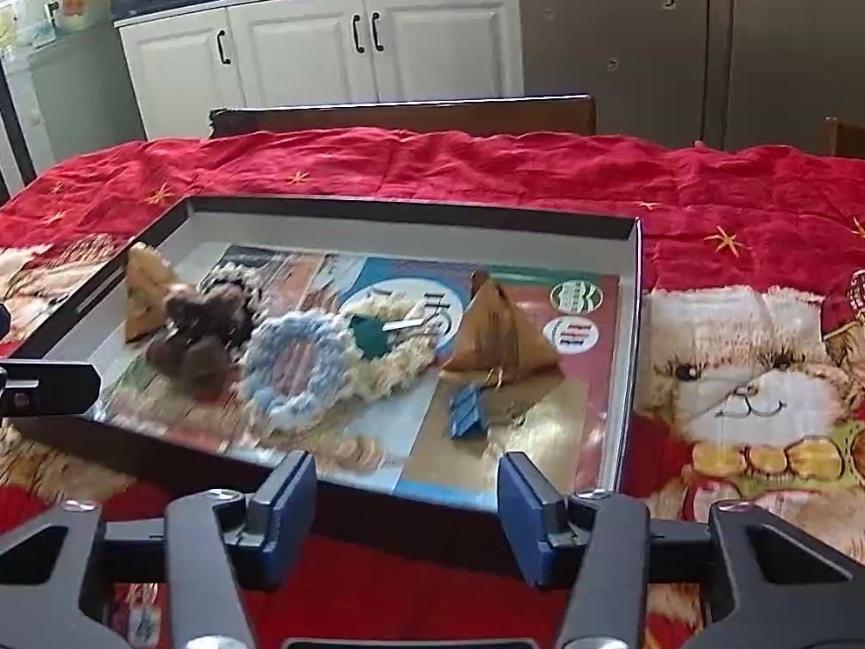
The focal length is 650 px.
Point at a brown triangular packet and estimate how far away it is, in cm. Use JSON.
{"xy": [497, 346], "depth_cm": 29.4}
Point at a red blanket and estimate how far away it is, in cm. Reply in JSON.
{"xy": [815, 288], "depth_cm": 33.8}
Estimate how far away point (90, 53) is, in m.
1.965
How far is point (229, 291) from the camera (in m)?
0.326
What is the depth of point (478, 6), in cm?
156.3
